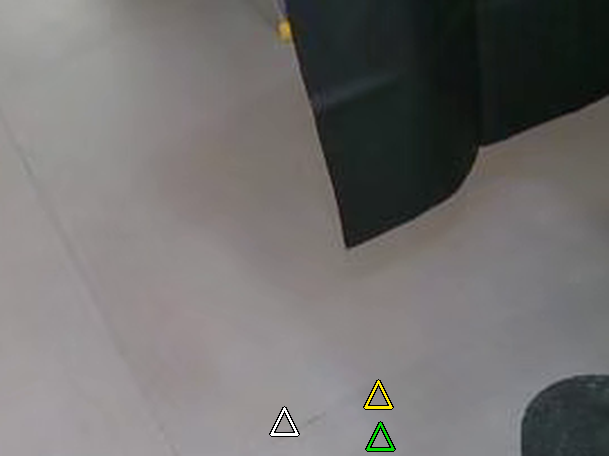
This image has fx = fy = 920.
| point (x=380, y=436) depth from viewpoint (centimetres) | 96.9 |
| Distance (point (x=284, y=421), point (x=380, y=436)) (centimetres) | 11.0 |
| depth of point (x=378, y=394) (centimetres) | 100.9 |
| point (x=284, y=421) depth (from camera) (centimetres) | 101.0 |
